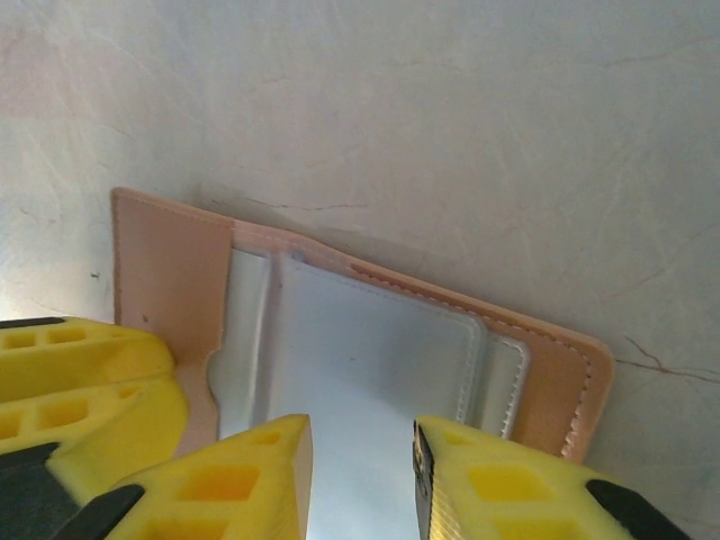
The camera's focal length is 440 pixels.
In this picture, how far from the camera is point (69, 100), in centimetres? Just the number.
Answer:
19.4
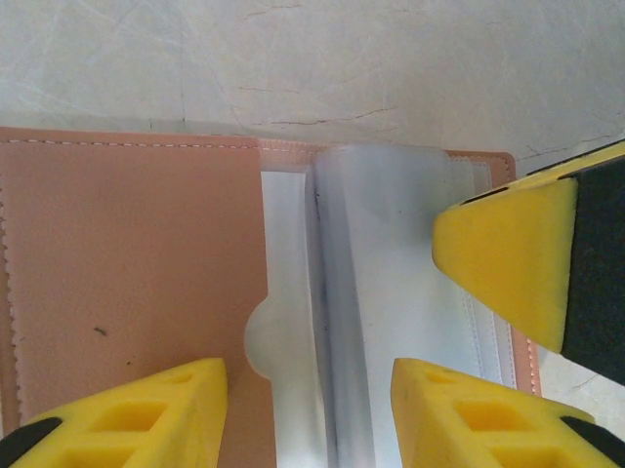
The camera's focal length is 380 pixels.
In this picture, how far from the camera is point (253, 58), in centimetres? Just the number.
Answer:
10.7
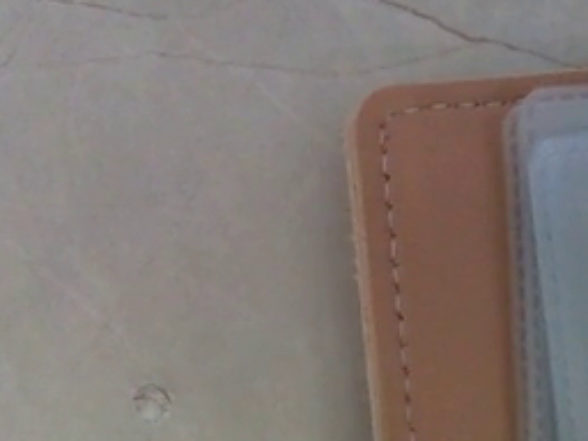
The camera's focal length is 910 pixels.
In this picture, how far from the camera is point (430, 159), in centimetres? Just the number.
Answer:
10.1
